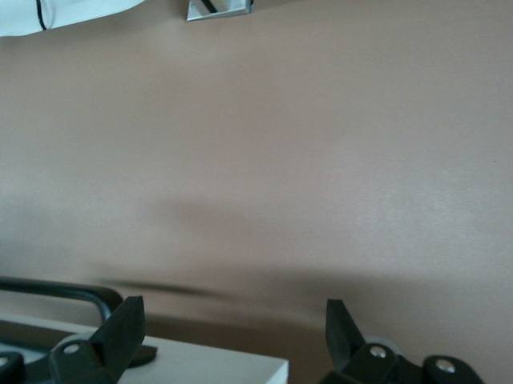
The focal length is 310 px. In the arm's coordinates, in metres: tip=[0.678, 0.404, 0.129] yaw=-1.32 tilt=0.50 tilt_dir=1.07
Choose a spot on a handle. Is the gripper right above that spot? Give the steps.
Handle: at (65, 290)
Spot straight below the gripper: (298, 286)
Gap right in the image ≈ -0.183 m
Gap up in the image ≈ 0.000 m
Image right, in the arm's axes = (cos(yaw), sin(yaw)) = (cos(-1.32), sin(-1.32)) = (0.248, -0.969)
Image up, in the arm's axes = (-sin(yaw), cos(yaw)) = (0.969, 0.248)
Move = gap right × image right + gap up × image up = -0.183 × (0.248, -0.969) + 0.000 × (0.969, 0.248) = (-0.045, 0.177) m
New position = tip + move = (0.678, 0.404) + (-0.045, 0.177) = (0.633, 0.581) m
Length of the move = √((-0.045)² + 0.177²) = 0.183 m
Lined up (within 0.02 m)? 0.183 ≥ 0.02, so no
